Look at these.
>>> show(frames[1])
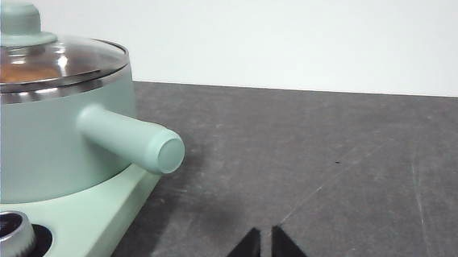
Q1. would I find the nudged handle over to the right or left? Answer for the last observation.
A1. Left

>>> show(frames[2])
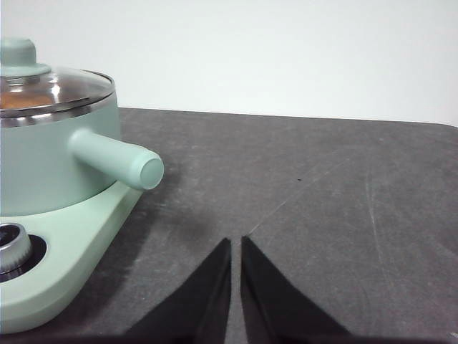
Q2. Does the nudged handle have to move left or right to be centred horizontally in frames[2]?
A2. Right

